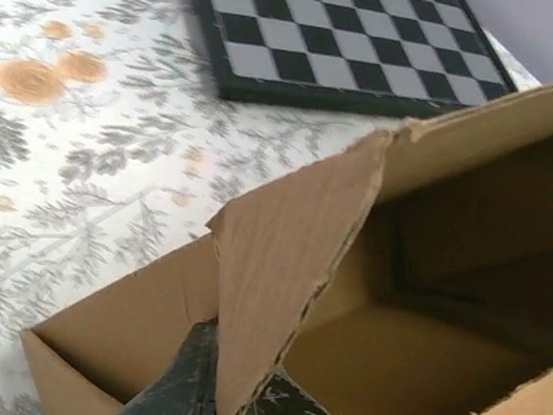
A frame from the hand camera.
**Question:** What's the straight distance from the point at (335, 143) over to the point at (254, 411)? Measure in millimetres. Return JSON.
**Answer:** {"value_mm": 413}

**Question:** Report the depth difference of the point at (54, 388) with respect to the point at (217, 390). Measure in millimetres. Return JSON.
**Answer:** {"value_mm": 147}

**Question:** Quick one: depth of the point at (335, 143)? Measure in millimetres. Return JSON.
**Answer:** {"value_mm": 490}

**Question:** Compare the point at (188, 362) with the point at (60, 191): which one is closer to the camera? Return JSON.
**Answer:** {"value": "point at (188, 362)"}

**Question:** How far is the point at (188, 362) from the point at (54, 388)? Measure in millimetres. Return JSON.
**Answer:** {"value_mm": 160}

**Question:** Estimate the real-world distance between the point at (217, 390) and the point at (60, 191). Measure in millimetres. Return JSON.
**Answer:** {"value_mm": 295}

